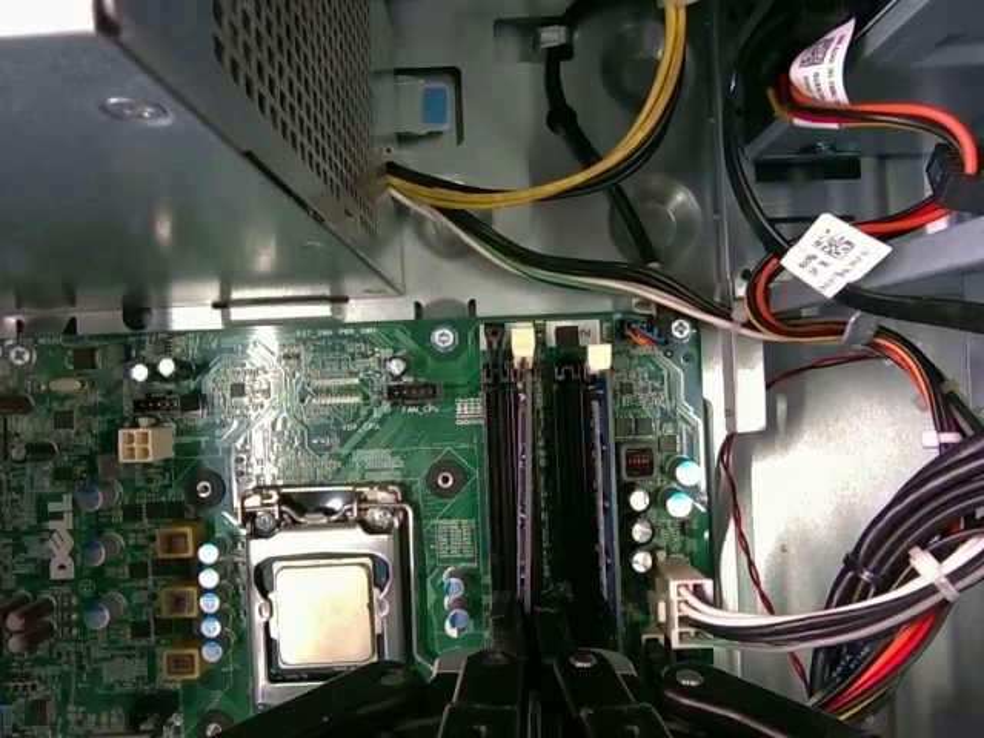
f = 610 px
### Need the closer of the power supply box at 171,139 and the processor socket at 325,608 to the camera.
The power supply box.

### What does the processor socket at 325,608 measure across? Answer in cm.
3.1 centimetres.

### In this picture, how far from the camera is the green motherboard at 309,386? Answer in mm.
190 millimetres.

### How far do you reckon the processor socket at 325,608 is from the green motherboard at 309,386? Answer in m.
0.067 metres.

